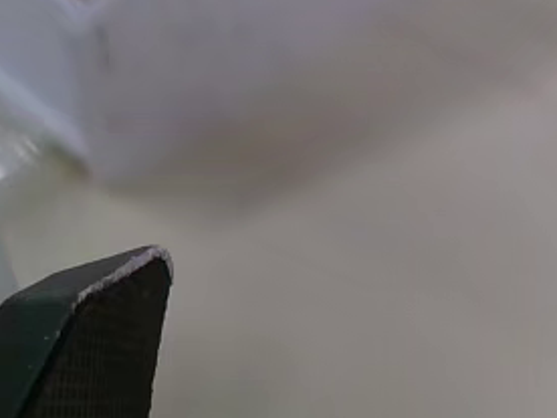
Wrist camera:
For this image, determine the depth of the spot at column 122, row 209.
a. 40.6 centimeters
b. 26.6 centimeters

b. 26.6 centimeters

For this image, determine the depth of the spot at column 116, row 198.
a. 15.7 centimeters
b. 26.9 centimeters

b. 26.9 centimeters

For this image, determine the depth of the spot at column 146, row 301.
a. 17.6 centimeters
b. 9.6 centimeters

b. 9.6 centimeters

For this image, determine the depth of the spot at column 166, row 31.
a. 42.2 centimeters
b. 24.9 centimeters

b. 24.9 centimeters

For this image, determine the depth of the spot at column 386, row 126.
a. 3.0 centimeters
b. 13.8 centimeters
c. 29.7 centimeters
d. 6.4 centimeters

c. 29.7 centimeters

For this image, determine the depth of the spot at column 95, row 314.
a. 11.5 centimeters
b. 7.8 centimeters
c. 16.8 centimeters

b. 7.8 centimeters

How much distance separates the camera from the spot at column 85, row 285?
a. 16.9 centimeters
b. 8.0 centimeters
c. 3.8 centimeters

b. 8.0 centimeters

